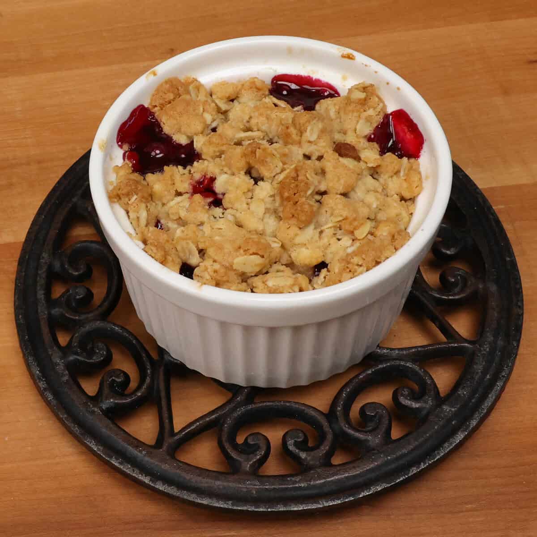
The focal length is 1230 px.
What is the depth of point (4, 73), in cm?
46.9
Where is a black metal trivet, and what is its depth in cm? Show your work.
Location: (240, 404)
Opposite edges: (26, 359), (507, 378)
Size in the image = √((507 - 26)² + (378 - 359)²) = 481 px
Actual size ≈ 14.4 cm
Distance = focal length × actual size / size in the image = 1230 × 14.4 / 481 = 36.8 cm
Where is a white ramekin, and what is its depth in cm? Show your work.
Location: (271, 317)
Opposite edges: (255, 385), (298, 38)
Size in the image = √((298 - 255)² + (385 - 38)²) = 350 px
Actual size ≈ 10.2 cm
Distance = focal length × actual size / size in the image = 1230 × 10.2 / 350 = 35.8 cm
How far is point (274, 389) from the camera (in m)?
0.380
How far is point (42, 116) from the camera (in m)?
0.454
